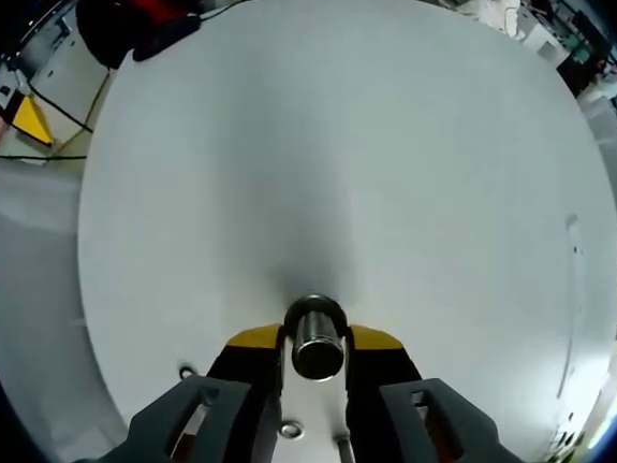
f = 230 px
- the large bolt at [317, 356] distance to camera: 7.3 centimetres
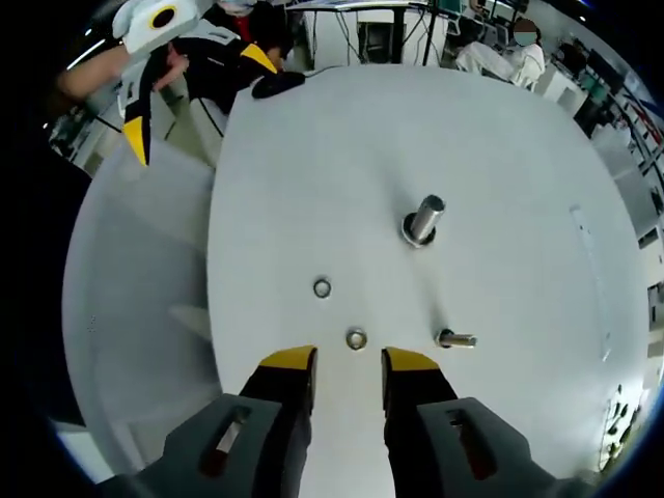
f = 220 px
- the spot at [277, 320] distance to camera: 19.8 centimetres
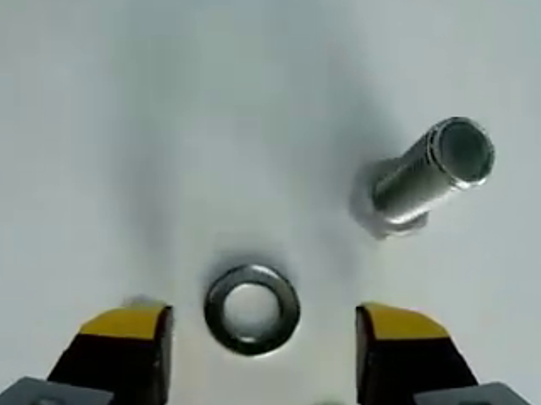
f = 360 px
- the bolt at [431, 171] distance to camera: 7.8 centimetres
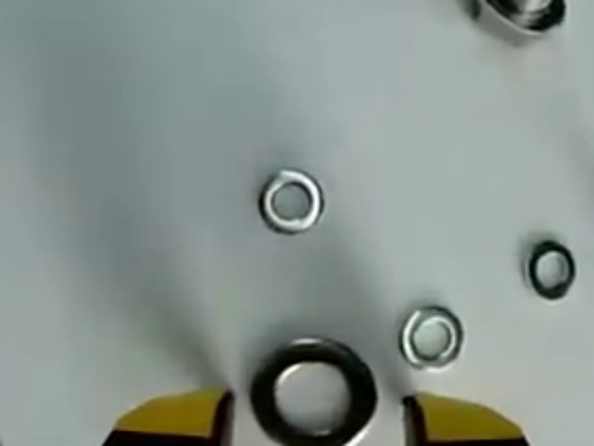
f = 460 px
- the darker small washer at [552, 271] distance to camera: 12.6 centimetres
